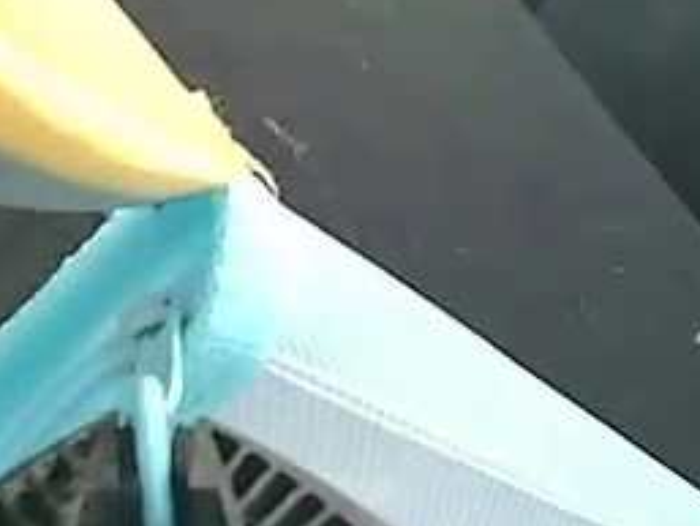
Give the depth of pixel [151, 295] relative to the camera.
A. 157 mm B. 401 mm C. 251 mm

A. 157 mm

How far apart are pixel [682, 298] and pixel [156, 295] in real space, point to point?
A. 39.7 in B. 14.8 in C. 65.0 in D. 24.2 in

B. 14.8 in

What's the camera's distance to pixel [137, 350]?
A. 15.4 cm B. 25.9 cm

A. 15.4 cm

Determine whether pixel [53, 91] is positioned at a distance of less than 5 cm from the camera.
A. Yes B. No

B. No

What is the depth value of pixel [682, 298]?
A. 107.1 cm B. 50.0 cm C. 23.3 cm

B. 50.0 cm

